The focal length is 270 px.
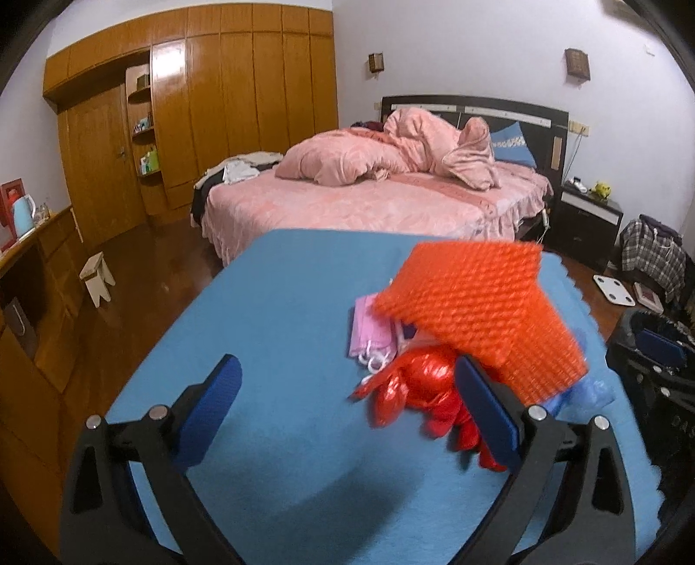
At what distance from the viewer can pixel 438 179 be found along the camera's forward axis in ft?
3.54

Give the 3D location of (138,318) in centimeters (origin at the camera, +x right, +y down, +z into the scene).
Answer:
(-120.6, 18.9, 117.5)

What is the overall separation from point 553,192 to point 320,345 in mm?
2038

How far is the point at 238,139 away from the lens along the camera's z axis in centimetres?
247.9

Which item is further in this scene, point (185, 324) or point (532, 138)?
point (532, 138)

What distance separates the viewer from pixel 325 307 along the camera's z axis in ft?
1.06

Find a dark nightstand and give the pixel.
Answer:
(587, 217)

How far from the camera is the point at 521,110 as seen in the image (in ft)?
4.71

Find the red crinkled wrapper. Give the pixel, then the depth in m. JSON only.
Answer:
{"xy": [413, 391], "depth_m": 0.193}

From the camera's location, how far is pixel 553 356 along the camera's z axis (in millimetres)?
149

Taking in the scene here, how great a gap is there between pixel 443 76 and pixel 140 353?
3094mm

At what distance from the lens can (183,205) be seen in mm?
2416

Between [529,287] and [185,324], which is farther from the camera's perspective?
[185,324]

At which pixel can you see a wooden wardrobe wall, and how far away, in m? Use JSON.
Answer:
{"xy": [217, 109], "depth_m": 2.144}

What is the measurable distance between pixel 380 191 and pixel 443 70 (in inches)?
80.51

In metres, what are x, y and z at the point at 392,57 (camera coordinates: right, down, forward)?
(0.467, -2.483, 2.089)

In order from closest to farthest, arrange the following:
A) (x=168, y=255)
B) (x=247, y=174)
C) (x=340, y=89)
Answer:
(x=247, y=174) → (x=168, y=255) → (x=340, y=89)

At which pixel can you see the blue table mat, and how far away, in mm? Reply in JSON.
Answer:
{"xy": [269, 313], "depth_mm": 317}

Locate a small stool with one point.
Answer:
(98, 278)

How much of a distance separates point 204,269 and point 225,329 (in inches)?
59.84

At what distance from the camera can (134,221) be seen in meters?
2.37

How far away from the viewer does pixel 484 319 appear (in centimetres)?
17.9
